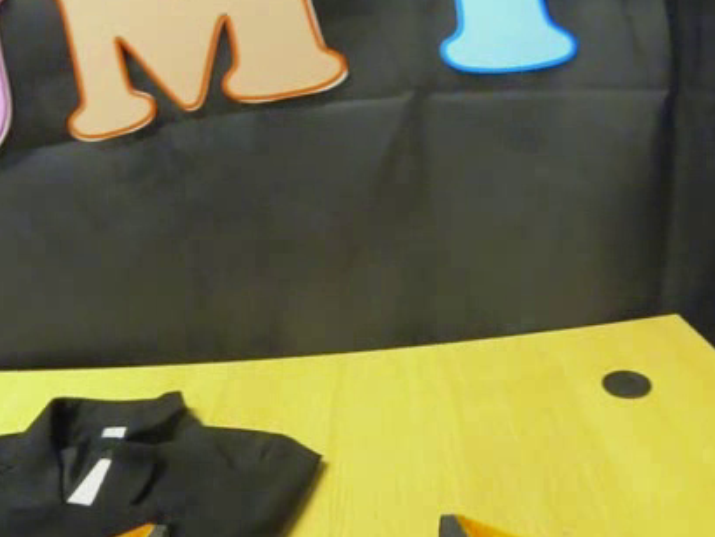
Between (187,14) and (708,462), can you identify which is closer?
(708,462)

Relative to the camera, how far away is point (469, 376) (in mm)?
603

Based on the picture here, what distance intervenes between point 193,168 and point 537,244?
425mm

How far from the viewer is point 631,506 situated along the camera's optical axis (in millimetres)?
369

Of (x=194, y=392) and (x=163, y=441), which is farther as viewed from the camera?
(x=194, y=392)

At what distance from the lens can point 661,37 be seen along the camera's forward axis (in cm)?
57.1

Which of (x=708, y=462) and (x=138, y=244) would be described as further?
(x=138, y=244)

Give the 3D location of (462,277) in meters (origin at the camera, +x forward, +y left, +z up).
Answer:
(0.699, -0.129, -0.009)

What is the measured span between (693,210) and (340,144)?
449mm

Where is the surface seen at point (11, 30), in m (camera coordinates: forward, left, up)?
(0.597, 0.430, 0.373)

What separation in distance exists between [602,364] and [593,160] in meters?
0.27

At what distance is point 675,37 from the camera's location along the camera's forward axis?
569mm

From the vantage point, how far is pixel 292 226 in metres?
0.69

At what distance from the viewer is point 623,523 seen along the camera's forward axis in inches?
13.88

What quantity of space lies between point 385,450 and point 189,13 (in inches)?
22.49

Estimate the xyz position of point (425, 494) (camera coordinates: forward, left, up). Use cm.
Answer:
(42.3, -5.9, -19.9)

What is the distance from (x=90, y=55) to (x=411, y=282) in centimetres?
51.0

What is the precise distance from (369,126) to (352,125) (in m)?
0.02

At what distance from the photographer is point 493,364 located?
24.62 inches

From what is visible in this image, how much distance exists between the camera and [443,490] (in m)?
0.42

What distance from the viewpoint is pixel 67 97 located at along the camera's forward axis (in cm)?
63.7
